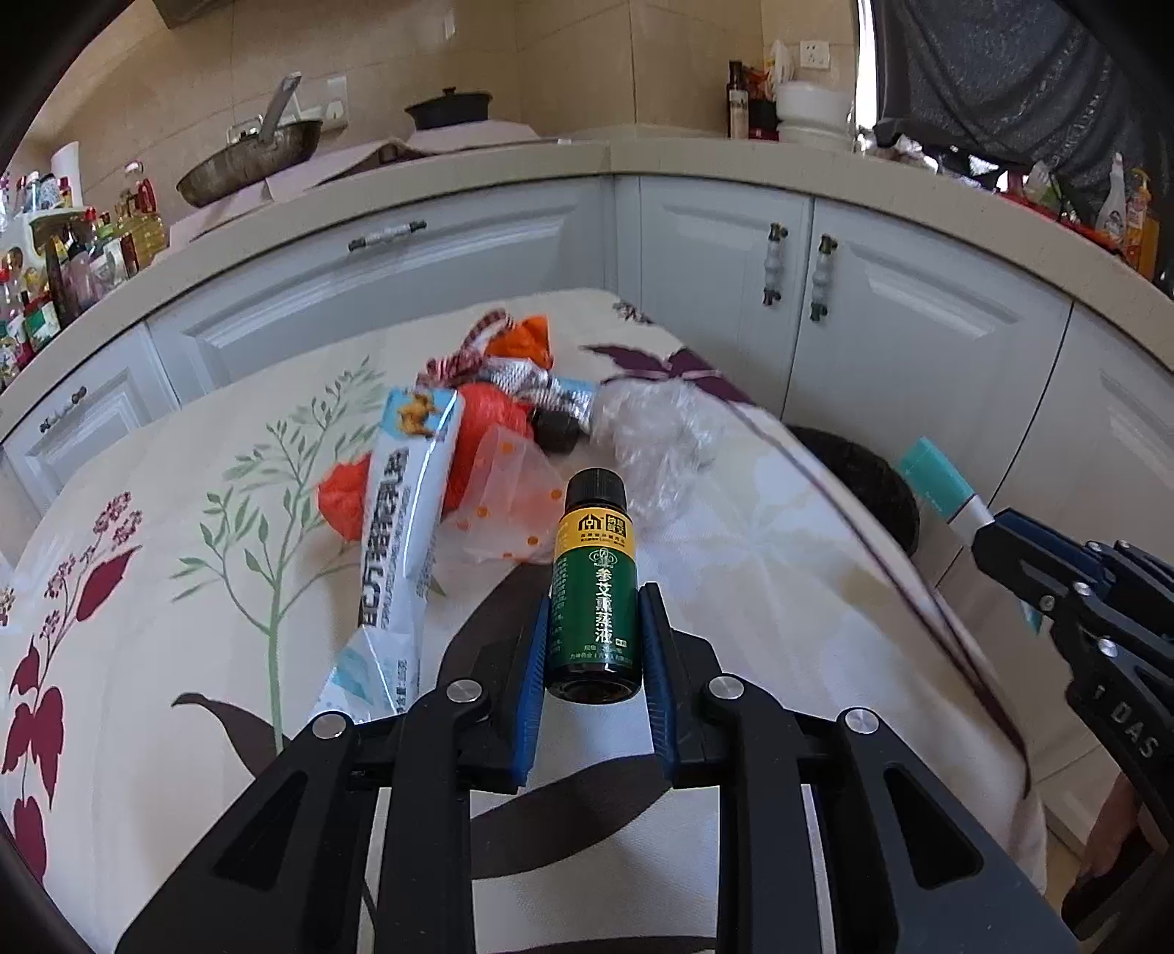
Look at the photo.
1. Looking at this photo, what's the depth of the black cap @ (x=601, y=488)?
around 0.137 metres
2. Does the width of the green bottle exceed 0.011 metres? (Y/N)
Y
